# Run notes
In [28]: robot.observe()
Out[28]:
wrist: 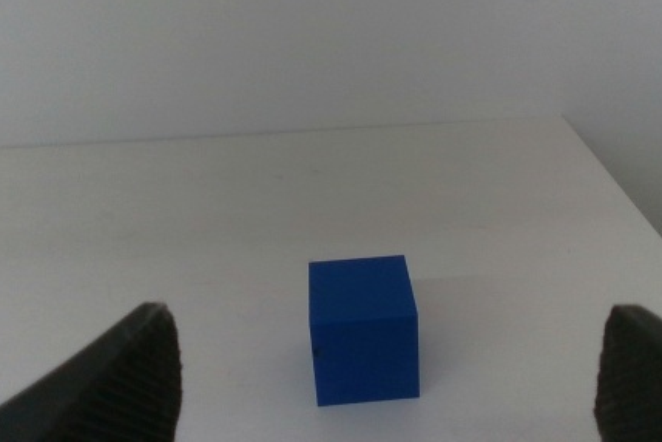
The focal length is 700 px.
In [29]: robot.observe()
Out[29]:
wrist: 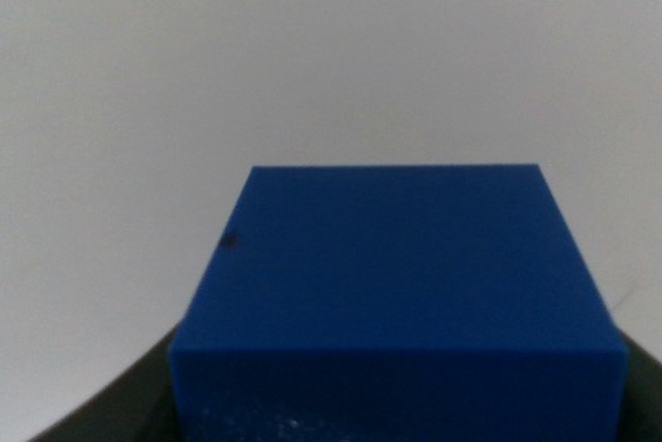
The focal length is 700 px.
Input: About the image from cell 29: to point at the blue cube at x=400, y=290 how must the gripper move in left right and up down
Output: Right by 0.1 centimetres and up by 1.7 centimetres.
